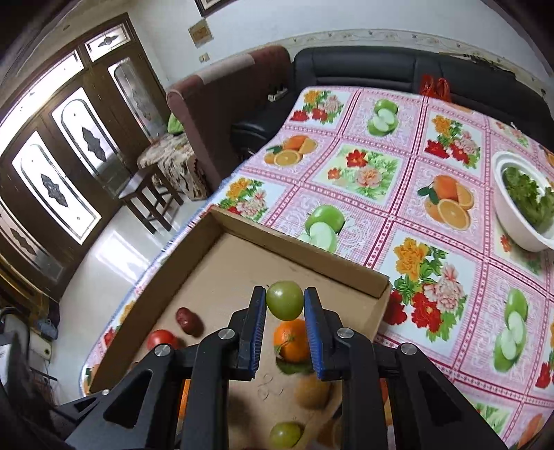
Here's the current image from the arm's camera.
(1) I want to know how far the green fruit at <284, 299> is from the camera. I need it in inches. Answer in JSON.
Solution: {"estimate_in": 4.5}
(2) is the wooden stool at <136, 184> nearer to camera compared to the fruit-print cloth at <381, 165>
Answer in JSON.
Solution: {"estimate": false}
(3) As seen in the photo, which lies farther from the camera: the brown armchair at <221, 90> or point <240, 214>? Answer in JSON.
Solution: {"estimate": "brown armchair at <221, 90>"}
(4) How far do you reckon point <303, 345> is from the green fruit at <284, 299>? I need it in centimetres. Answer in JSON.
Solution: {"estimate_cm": 5.0}
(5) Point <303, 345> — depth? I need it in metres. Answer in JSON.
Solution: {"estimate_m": 0.137}
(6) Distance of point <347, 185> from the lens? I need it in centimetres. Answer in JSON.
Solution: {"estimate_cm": 25.1}
